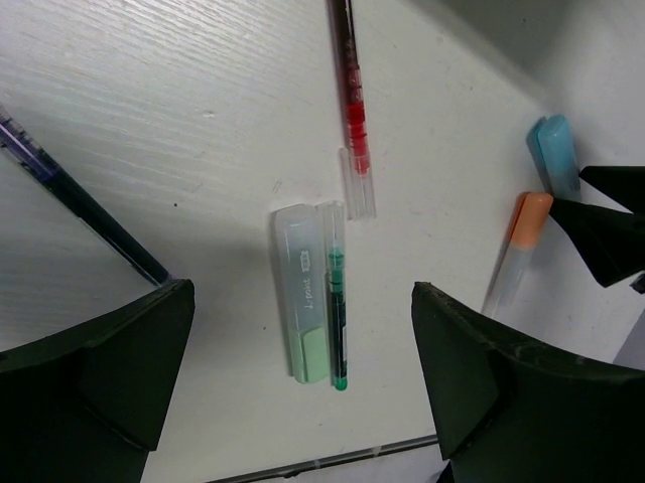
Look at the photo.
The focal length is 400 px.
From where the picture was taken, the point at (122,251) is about 0.17 m away.
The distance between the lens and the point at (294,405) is 0.27 m.
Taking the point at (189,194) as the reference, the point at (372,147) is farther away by 0.04 m.
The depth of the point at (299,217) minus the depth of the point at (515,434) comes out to 0.14 m.
